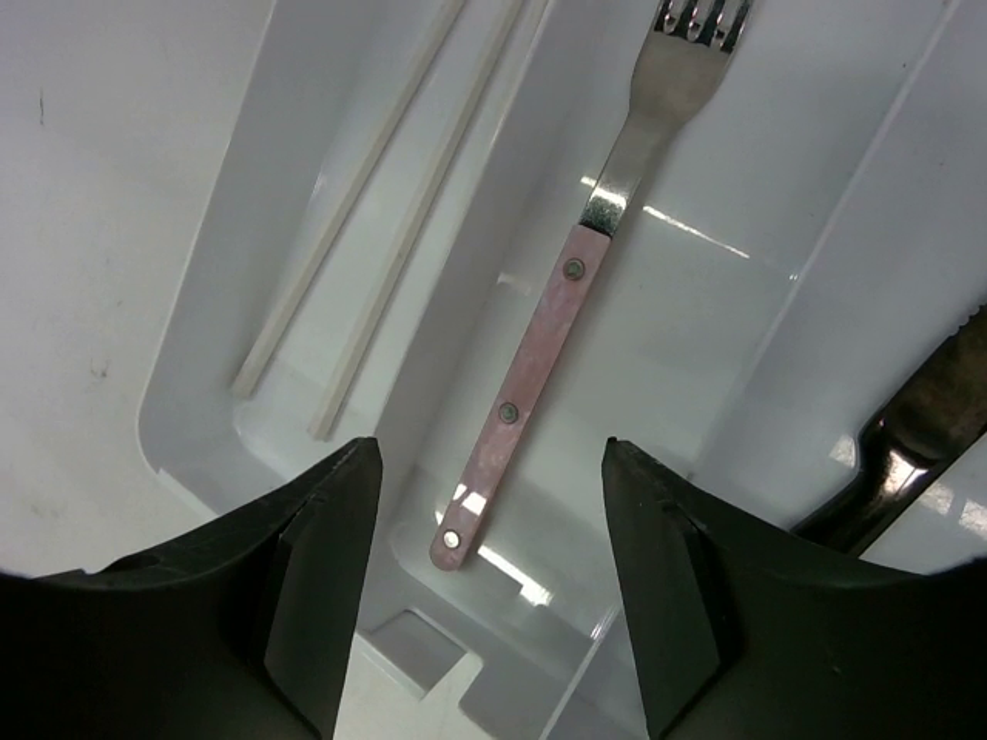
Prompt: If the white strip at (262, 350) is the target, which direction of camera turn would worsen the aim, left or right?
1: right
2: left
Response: 1

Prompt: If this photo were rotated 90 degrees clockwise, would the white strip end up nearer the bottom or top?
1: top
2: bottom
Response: 1

